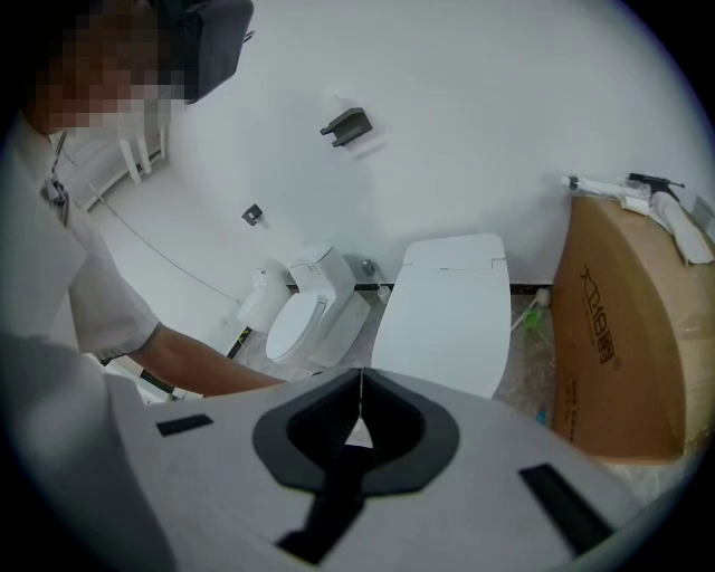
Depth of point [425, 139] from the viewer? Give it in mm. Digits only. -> 486
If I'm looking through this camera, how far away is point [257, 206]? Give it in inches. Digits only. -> 47.4
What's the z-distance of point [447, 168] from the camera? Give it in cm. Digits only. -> 53.3
